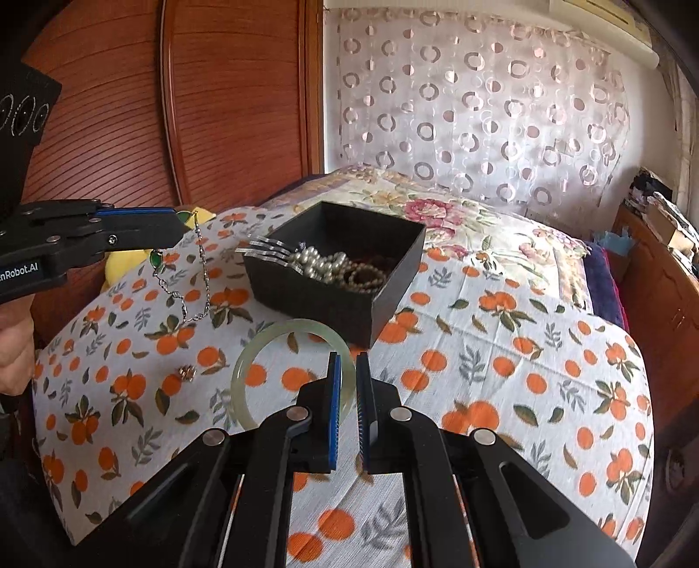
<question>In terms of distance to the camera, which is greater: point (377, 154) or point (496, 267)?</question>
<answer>point (377, 154)</answer>
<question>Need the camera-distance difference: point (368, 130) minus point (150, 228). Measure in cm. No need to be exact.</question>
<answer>179 cm</answer>
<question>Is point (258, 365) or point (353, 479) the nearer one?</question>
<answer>point (353, 479)</answer>
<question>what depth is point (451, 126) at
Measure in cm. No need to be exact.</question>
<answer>157 cm</answer>
